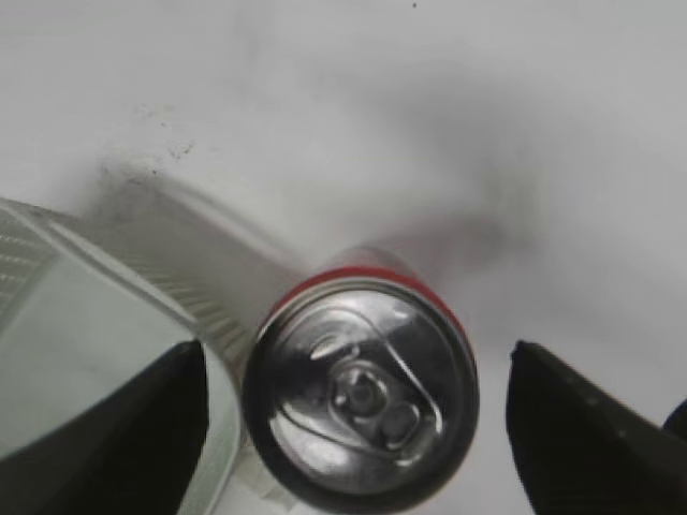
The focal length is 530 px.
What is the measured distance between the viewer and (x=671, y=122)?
9.26 inches

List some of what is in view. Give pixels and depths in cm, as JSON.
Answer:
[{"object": "cola", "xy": [360, 408], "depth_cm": 10.8}]

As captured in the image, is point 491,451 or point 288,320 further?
point 491,451

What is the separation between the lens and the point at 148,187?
24.0cm

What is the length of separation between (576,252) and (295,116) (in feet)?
0.460

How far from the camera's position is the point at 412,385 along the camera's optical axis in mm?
109

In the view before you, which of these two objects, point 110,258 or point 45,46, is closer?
point 110,258

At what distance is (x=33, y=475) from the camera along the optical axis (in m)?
0.069

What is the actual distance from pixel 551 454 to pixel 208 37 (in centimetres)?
21.7

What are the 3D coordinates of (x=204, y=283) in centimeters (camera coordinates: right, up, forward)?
(-6.5, -1.9, 24.0)

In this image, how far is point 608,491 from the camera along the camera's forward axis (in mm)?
78

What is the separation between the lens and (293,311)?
11.0 cm

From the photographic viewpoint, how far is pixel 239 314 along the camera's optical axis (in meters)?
0.240

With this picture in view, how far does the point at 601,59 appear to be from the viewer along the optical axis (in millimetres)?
235

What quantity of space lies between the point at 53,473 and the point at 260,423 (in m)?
0.047

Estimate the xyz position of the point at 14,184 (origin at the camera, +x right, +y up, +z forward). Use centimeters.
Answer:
(-15.1, 2.7, 24.1)

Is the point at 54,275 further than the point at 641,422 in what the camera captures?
Yes

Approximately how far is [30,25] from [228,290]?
5.86 inches
